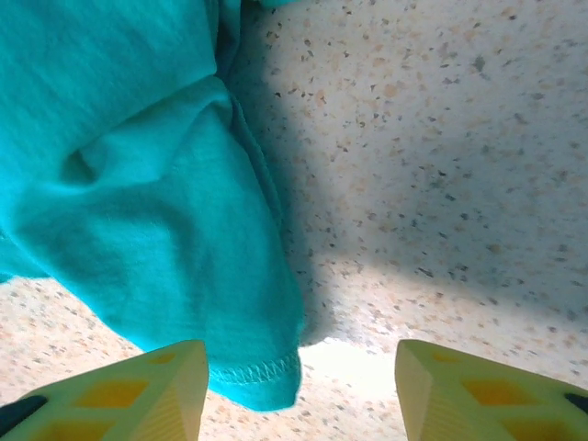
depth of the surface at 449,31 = 11.1 cm.
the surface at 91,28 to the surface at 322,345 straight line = 12.3 cm.
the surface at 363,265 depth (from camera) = 13.1 cm.
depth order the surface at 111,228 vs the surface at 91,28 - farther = The surface at 111,228.
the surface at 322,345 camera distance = 14.1 cm.
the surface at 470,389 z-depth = 7.1 cm.
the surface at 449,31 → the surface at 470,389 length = 10.2 cm.
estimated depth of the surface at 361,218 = 12.8 cm.
